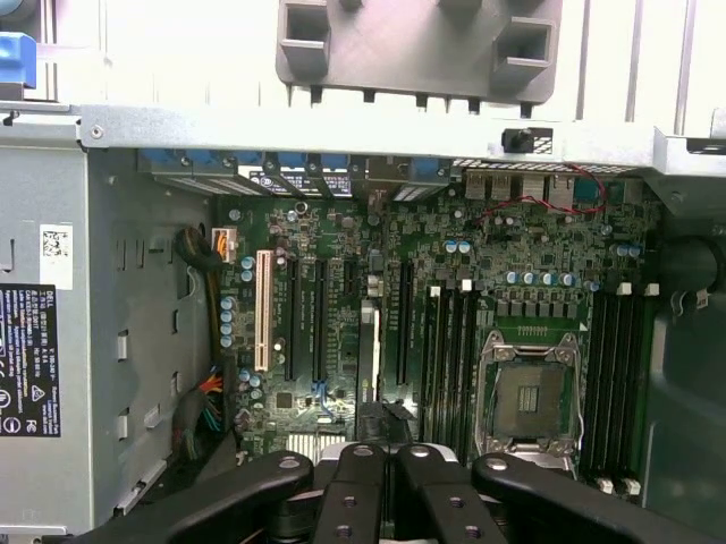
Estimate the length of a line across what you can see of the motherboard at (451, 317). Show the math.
Physical size ≈ 30.7 cm
Edges: (220, 308), (640, 326)
Size in the image = √((640 − 220)² + (326 − 308)²) = 420 px
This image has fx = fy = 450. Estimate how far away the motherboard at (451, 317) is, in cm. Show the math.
Depth = focal length × physical size ÷ size in the image = 450 × 30.7 ÷ 420 = 32.9 cm
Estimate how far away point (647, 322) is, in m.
0.330
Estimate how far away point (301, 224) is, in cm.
32.4
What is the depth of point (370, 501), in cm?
8.4
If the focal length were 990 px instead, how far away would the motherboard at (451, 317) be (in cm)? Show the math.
Depth = focal length × physical size ÷ size in the image = 990 × 30.7 ÷ 420 = 72.4 cm
